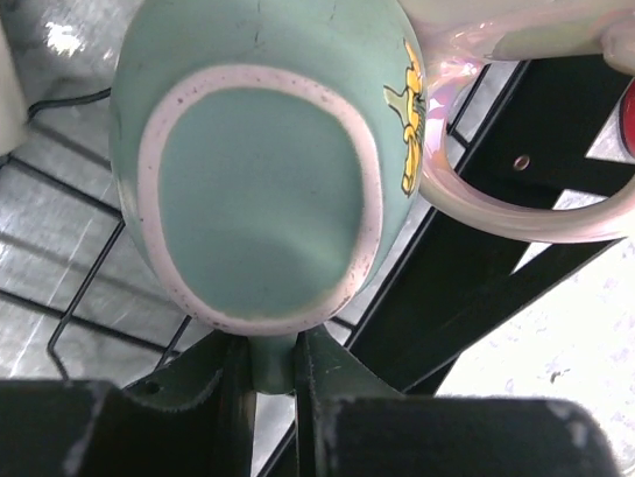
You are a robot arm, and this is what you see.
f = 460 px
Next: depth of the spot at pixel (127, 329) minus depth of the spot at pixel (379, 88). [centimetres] ~9.0 cm
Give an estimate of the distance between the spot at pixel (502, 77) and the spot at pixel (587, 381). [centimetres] ~25.1 cm
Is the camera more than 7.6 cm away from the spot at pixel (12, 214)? yes
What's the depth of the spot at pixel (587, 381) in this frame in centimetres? ~34.0 cm
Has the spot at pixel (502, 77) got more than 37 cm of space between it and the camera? no
